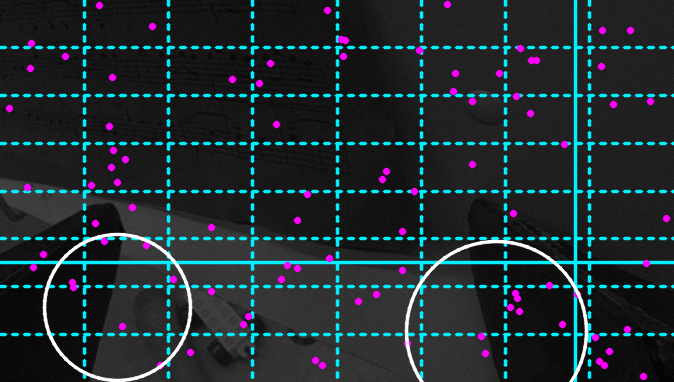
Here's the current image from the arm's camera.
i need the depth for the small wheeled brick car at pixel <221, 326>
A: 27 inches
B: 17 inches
A
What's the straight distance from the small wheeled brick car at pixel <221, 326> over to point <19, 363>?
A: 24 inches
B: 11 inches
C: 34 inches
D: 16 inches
A
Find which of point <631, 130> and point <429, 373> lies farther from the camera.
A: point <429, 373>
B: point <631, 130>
A
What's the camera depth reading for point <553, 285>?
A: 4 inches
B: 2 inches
A
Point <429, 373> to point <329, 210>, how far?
2 inches
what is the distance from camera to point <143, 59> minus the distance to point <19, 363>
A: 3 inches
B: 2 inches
A
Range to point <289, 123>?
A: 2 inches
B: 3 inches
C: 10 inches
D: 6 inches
D
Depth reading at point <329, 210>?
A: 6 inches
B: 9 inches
A
